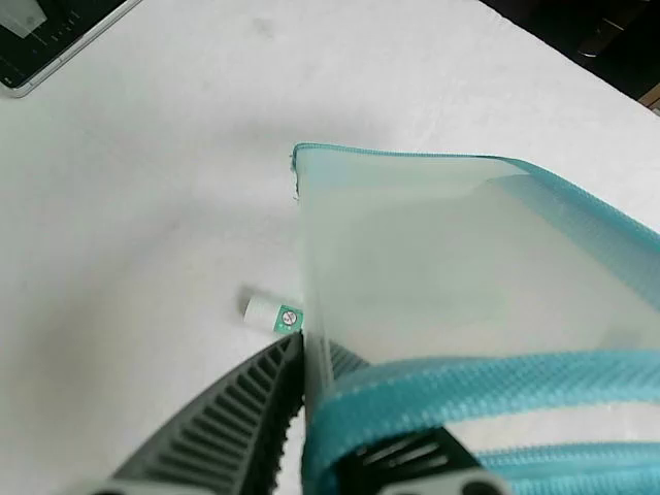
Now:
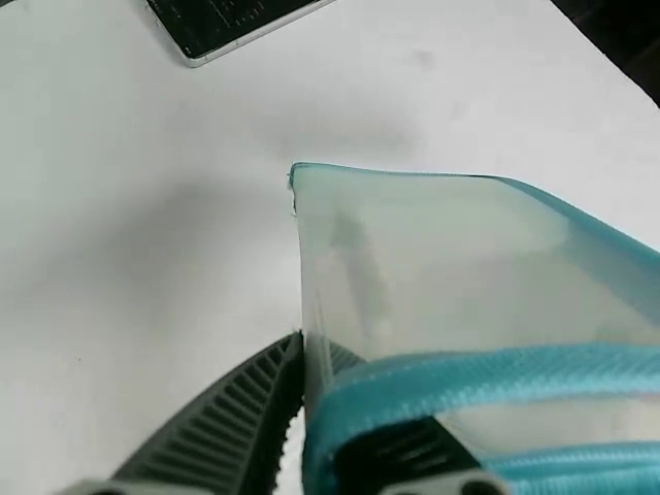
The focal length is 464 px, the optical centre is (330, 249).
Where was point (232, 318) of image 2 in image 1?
[129, 338]
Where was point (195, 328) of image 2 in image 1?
[93, 359]
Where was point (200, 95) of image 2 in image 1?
[36, 122]
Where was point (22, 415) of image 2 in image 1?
out of view
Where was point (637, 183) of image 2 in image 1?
[498, 94]
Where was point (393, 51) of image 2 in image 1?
[228, 26]
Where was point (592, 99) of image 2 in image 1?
[436, 25]
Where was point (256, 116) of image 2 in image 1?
[101, 127]
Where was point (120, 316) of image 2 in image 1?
[10, 370]
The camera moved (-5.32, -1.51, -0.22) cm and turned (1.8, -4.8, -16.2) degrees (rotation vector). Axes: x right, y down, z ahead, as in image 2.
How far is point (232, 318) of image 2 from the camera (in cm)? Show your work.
Same point in image 1: (129, 338)
Lens distortion: small
Corrected for the turn = (129, 338) rotated by (-1.8, 4.8, 16.2) degrees = (154, 297)
Parallax in x = 154 - 232 = -78 px
Pixels from centre = 154 - 330 = -176 px
Depth = (focal length × move right - pixels from centre × move ahead) / parallax = (464 × (-5.32) - (-176) × (-0.22)) / (-78) = (-2468.48 - 38.72) / (-78) = -2507.2 / (-78) = 32.1 cm
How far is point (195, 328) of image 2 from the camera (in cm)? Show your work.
Same point in image 1: (93, 359)
Lens distortion: small
Corrected for the turn = (93, 359) rotated by (-1.8, 4.8, 16.2) degrees = (116, 307)
Parallax in x = 116 - 195 = -79 px
Pixels from centre = 116 - 330 = -214 px
Depth = (focal length × move right - pixels from centre × move ahead) / parallax = (464 × (-5.32) - (-214) × (-0.22)) / (-79) = (-2468.48 - 47.08) / (-79) = -2515.56 / (-79) = 31.8 cm
